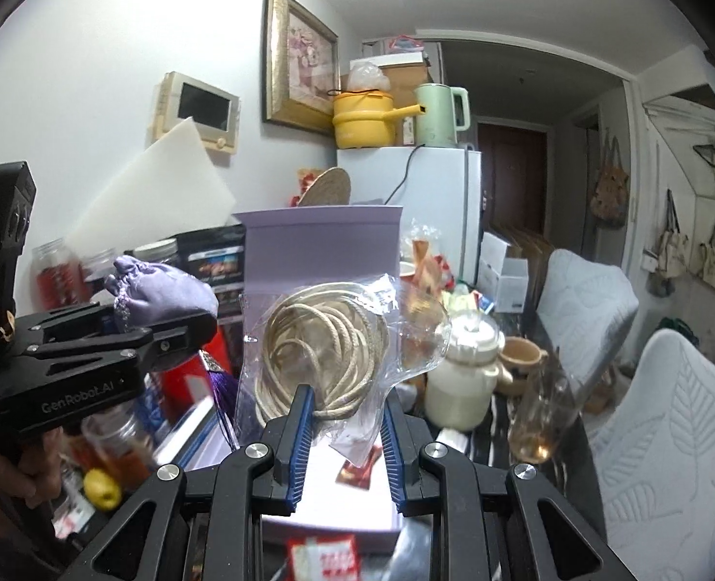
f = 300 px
### Is point [239, 69] out past 23 cm from the camera?
A: No B: Yes
B

### Camera-to-point [292, 463] range?
A: 6.9 cm B: 14.4 cm C: 10.0 cm D: 4.8 cm
A

### Looking at this photo, what's the depth of point [210, 407]?
A: 20.5 cm B: 9.5 cm C: 30.1 cm D: 13.9 cm
C

### is point [418, 118] more distant from the lens than point [598, 334]
A: No B: Yes
B

### I'd like the distance from the camera to point [117, 160].
A: 85.0 cm B: 34.9 cm C: 22.3 cm D: 54.4 cm
B

### Point [210, 407] from point [418, 118], distance?
A: 60.5 cm B: 104.6 cm
B

### Camera-to-point [213, 406] range?
A: 30.7 cm B: 49.4 cm C: 127.9 cm D: 79.5 cm
A

